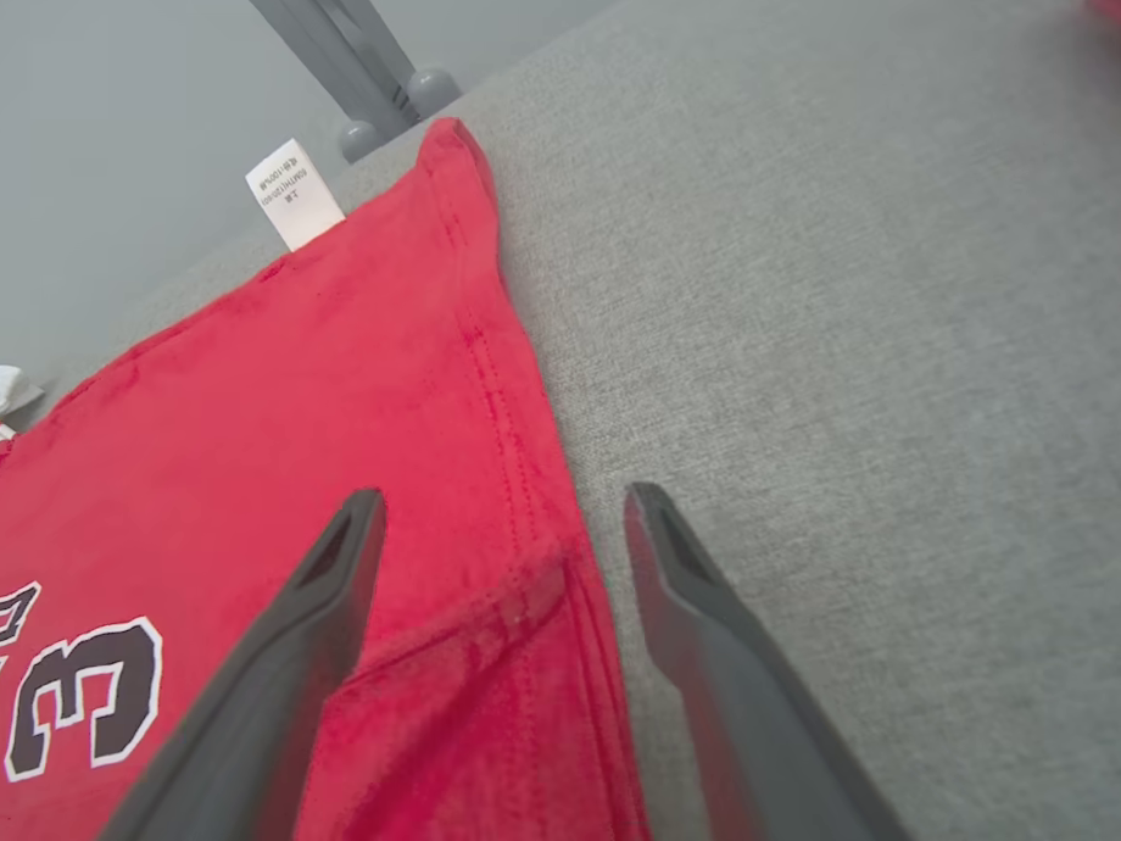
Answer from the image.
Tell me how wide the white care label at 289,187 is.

2.5 cm.

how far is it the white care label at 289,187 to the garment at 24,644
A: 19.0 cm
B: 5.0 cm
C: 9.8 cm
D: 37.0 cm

A: 19.0 cm

